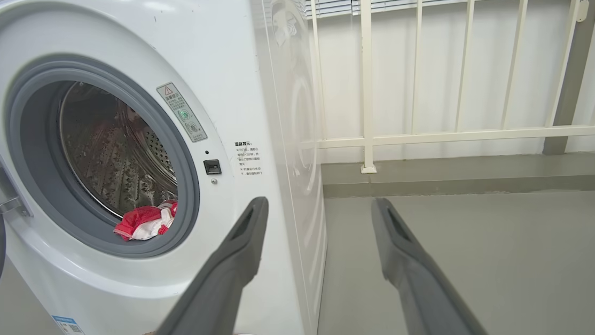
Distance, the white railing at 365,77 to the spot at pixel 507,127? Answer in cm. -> Somewhere around 70.8 cm.
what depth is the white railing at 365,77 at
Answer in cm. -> Somewhere near 99.6 cm.
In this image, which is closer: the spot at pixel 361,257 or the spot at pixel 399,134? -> The closer one is the spot at pixel 361,257.
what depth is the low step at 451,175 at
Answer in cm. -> Somewhere near 106.5 cm.
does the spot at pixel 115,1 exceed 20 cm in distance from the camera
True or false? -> True
